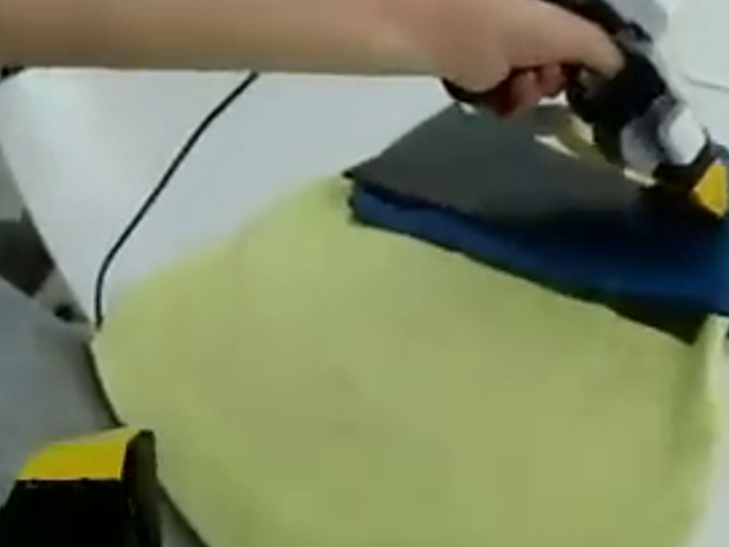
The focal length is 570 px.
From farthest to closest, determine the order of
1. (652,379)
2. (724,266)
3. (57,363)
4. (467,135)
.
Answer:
(467,135)
(57,363)
(724,266)
(652,379)

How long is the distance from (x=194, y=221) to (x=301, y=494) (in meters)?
0.289

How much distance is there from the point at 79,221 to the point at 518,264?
43.2 cm

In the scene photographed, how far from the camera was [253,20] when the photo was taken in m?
0.202

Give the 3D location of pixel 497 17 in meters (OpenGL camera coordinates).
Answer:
(0.055, 0.111, -0.224)

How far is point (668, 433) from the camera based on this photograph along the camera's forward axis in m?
0.221

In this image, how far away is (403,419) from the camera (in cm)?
27.0

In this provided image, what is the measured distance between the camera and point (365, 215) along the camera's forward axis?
0.415 meters

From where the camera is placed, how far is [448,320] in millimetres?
317

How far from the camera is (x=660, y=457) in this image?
0.213 m

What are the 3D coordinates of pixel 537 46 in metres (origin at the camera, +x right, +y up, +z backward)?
(0.076, 0.102, -0.234)

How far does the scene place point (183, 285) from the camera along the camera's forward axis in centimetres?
39.6

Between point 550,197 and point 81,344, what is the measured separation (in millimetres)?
348

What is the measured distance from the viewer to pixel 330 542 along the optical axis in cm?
22.6

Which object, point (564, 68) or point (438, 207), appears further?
point (438, 207)

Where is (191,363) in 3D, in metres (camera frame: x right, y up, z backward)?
(-0.106, -0.056, -0.332)

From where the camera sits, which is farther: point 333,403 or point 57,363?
point 57,363

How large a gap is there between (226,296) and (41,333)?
139mm

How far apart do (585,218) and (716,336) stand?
0.428 ft

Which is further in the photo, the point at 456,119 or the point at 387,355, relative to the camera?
the point at 456,119

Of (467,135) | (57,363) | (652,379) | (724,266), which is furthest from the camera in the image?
(467,135)

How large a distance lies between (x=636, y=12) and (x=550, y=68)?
0.169 ft

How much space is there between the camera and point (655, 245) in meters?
0.307
